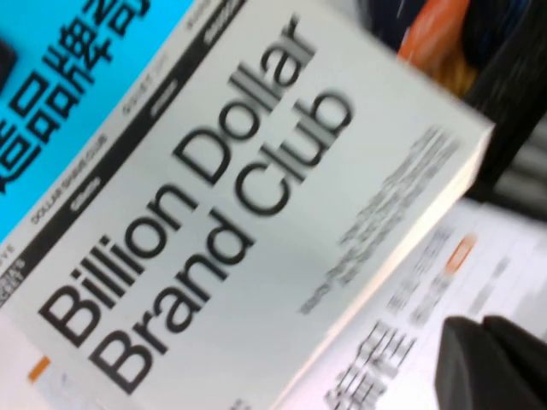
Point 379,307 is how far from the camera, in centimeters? 22.1 centimetres
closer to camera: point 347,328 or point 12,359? point 347,328
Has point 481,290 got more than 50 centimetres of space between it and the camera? no
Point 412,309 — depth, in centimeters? 21.6 centimetres
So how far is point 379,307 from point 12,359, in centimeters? 27.3 centimetres
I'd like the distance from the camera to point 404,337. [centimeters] 21.1 centimetres
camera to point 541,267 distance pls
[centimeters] 20.8 centimetres
